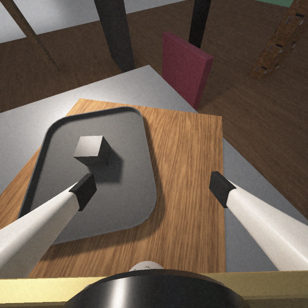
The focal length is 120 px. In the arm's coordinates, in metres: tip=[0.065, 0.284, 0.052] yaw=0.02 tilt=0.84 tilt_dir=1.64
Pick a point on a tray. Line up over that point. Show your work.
Tray: pixel (113, 181)
Going straight down, the gripper lands at: (157, 198)
Error right in the picture ≈ -0.085 m
Error up in the picture ≈ 0.035 m
Picture right, in the arm's axes = (cos(yaw), sin(yaw)) = (cos(0.02), sin(0.02)) = (1.000, 0.020)
Picture up, in the arm's axes = (-sin(yaw), cos(yaw)) = (-0.020, 1.000)
Move = error right × picture right + error up × picture up = -0.085 × (1.000, 0.020) + 0.035 × (-0.020, 1.000) = (-0.086, 0.033) m
New position = tip + move = (0.065, 0.284) + (-0.086, 0.033) = (-0.021, 0.317) m
Distance to move = √((-0.086)² + 0.033²) = 0.092 m
Already lined up (within 0.02 m)? 0.092 ≥ 0.02, so no
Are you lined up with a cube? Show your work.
Cube: pixel (93, 151)
Going straight down, the gripper lands at: (157, 198)
Error right in the picture ≈ -0.112 m
Error up in the picture ≈ 0.078 m
Picture right, in the arm's axes = (cos(yaw), sin(yaw)) = (cos(0.02), sin(0.02)) = (1.000, 0.020)
Picture up, in the arm's axes = (-sin(yaw), cos(yaw)) = (-0.020, 1.000)
Move = error right × picture right + error up × picture up = -0.112 × (1.000, 0.020) + 0.078 × (-0.020, 1.000) = (-0.114, 0.076) m
New position = tip + move = (0.065, 0.284) + (-0.114, 0.076) = (-0.049, 0.360) m
Distance to move = √((-0.114)² + 0.076²) = 0.137 m
Lined up (within 0.02 m)? 0.137 ≥ 0.02, so no
